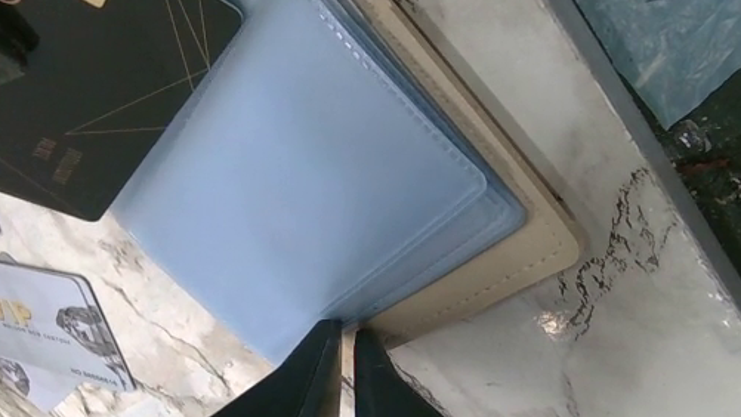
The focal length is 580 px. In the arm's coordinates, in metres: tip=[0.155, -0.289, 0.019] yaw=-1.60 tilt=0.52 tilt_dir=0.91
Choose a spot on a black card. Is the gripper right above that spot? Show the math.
Black card: at (130, 34)
Where the gripper would land: (357, 325)
Error right in the picture ~ -0.038 m
Error up in the picture ~ 0.074 m
Picture right, in the arm's axes = (cos(yaw), sin(yaw)) = (cos(-1.60), sin(-1.60)) = (-0.029, -1.000)
Picture up, in the arm's axes = (-sin(yaw), cos(yaw)) = (1.000, -0.029)
Move = error right * picture right + error up * picture up = -0.038 * (-0.029, -1.000) + 0.074 * (1.000, -0.029) = (0.075, 0.036) m
Target = tip + move = (0.155, -0.289) + (0.075, 0.036) = (0.230, -0.253) m
Length of the move = sqrt(0.075**2 + 0.036**2) = 0.083 m
Lined up (within 0.02 m)? 0.083 >= 0.02, so no
